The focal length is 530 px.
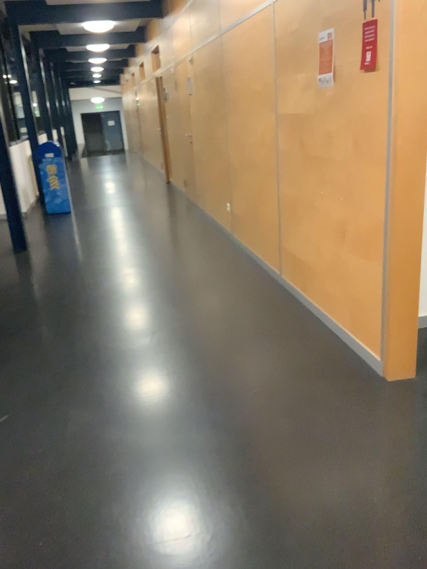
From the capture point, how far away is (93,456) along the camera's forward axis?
7.58ft

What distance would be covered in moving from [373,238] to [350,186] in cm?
35

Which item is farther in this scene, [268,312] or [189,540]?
[268,312]

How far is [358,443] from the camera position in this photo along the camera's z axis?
2267 millimetres

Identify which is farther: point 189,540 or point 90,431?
point 90,431

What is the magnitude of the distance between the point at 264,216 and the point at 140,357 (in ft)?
5.83

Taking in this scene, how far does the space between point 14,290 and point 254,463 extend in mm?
3217

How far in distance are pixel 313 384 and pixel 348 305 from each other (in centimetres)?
56

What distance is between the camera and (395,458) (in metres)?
2.16

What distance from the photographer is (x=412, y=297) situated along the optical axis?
8.49 ft

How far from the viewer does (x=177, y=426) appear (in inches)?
98.0

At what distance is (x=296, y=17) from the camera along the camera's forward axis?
10.5 ft

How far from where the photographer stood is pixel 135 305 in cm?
410

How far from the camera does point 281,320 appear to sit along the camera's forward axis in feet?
12.0

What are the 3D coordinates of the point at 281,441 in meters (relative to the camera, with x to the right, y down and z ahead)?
(0.30, 0.69, 2.32)

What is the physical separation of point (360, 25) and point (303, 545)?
2.24m

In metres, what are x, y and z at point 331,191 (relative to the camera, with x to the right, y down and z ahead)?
(0.68, -0.54, 3.08)

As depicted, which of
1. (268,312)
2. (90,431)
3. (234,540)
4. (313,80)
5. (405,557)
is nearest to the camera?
(405,557)

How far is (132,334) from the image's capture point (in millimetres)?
3568

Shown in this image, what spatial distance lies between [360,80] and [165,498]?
208cm

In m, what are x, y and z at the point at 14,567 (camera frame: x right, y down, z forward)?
(-0.66, 0.94, 1.76)

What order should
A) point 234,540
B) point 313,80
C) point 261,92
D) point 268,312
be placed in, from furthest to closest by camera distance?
point 261,92 > point 268,312 > point 313,80 > point 234,540
